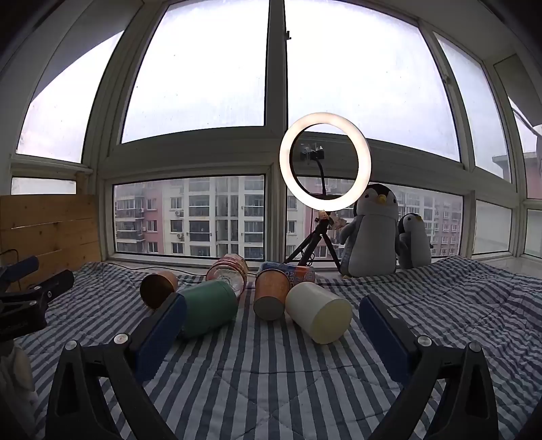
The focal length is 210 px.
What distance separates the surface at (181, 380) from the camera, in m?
0.182 meters

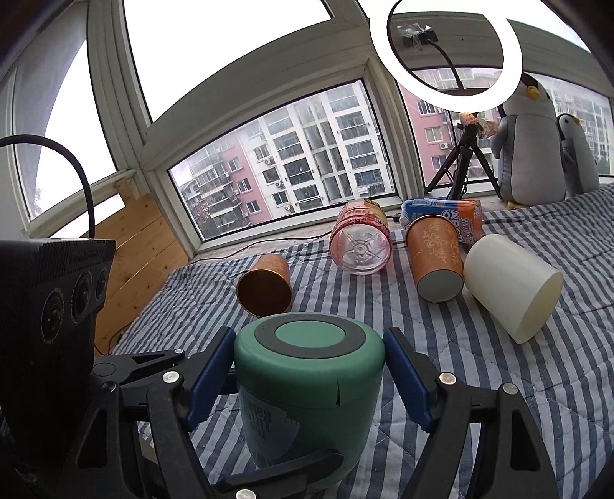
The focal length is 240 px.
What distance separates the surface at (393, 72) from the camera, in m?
0.297 meters

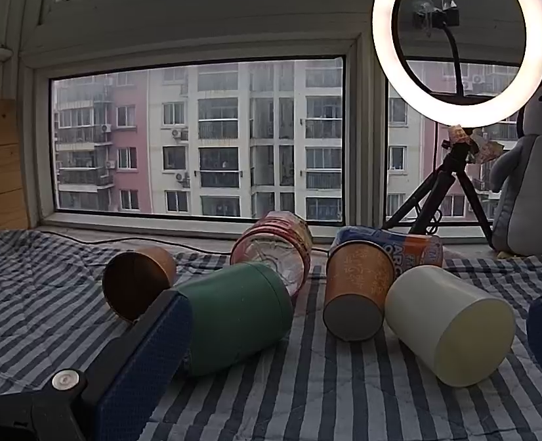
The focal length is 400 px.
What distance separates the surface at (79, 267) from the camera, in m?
0.531 meters

